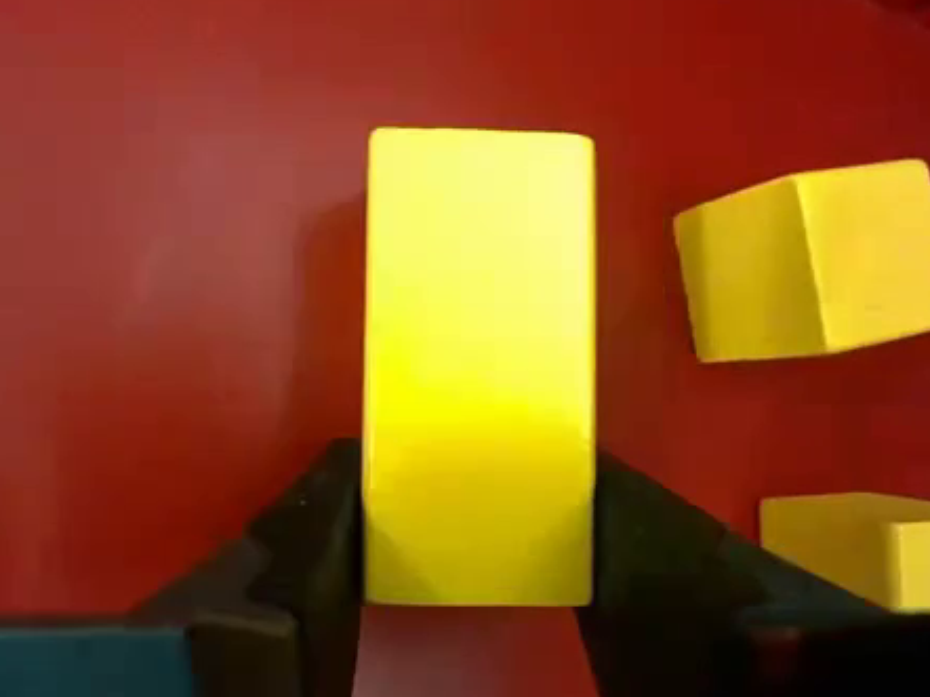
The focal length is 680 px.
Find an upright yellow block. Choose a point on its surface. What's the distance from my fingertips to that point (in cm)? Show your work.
Where the fingertips would meet: at (462, 471), depth ≈ 11.0 cm
Upright yellow block: at (480, 356), depth ≈ 8.8 cm
Ahead = object depth − fingertip depth = 8.8 − 11.0 = -2.2 cm
Right of the fingertips ≈ 0.0 cm
Down from the fingertips ≈ -1.8 cm
Straight-line distance = √(ahead² + right² + down²) = √((-2.2)² + 0.0² + (-1.8)²) = 2.8 cm
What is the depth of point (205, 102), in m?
0.11
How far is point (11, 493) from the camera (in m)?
0.10
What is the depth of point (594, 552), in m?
0.09
